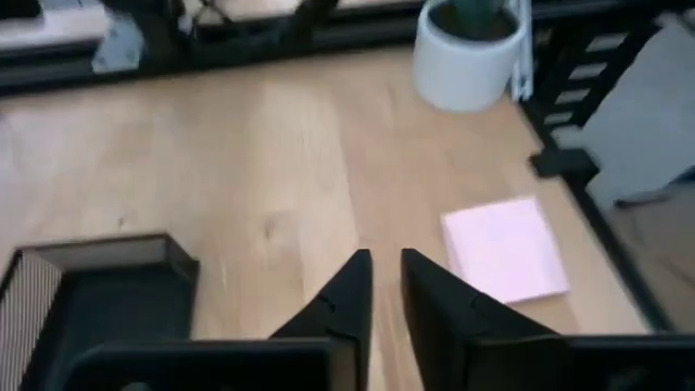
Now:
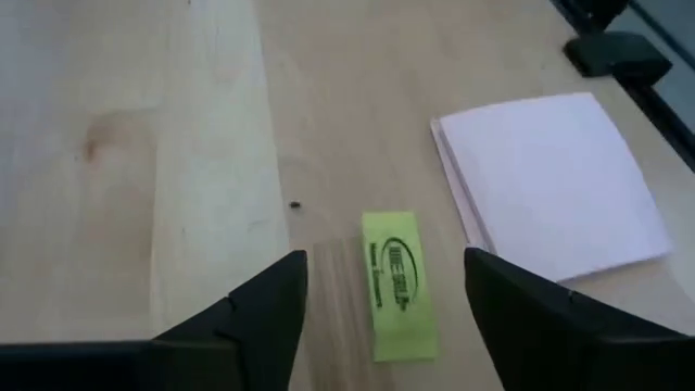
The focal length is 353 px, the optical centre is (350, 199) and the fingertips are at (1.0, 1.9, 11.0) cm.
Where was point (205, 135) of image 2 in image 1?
[320, 225]
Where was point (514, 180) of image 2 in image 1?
[483, 253]
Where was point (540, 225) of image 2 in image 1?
[494, 277]
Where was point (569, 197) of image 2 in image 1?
[512, 261]
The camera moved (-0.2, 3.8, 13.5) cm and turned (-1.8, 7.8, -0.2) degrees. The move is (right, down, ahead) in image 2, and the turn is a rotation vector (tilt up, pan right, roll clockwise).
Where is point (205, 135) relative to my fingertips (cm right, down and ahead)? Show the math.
Same point in image 1: (320, 225)
Lens distortion: small
Without the rotation = (320, 225) rotated by (1.8, -7.8, 0.2) degrees = (271, 214)
Disparity in y = 214 - 135 = 79 px
Pixels from centre = 214 - 199 = 15 px
Depth = (focal length * move down - pixels from centre * move ahead) / disparity = (353 * 3.8 - 15 * 13.5) / 79 = (1341.4 - 202.5) / 79 = 1138.9 / 79 = 14.4 cm
Right of the camera = (x - centre x) * depth / focal length = (205 - 350) * 14.4 / 353 = -5.9 cm
Down from the camera = (y - centre y) * depth / focal length = (135 - 199) * 14.4 / 353 = -2.6 cm
From the fingertips = (right, down, depth) - fingertips = (-5.9, -2.6, 14.4) - (1.0, 1.9, 11.0) = (-6.9, -4.5, 3.4) cm
Would closing now pinch that exact spot? no
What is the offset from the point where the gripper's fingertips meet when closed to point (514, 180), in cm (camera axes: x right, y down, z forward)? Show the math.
Same point in image 1: (483, 253)
Lens distortion: small
Without the rotation = (483, 253) rotated by (1.8, -7.8, 0.2) degrees = (430, 240)
Disparity in x = 430 - 514 = -84 px
Pixels from centre = 430 - 350 = 80 px
Depth = (focal length * move right - pixels from centre * move ahead) / disparity = (353 * (-0.2) - 80 * 13.5) / (-84) = (-70.6 - 1080) / (-84) = -1150.6 / (-84) = 13.7 cm
Right of the camera = (x - centre x) * depth / focal length = (514 - 350) * 13.7 / 353 = 6.4 cm
Down from the camera = (y - centre y) * depth / focal length = (180 - 199) * 13.7 / 353 = -0.7 cm
From the fingertips = (right, down, depth) - fingertips = (6.4, -0.7, 13.7) - (1.0, 1.9, 11.0) = (5.4, -2.6, 2.7) cm
Would closing now pinch that exact spot? no
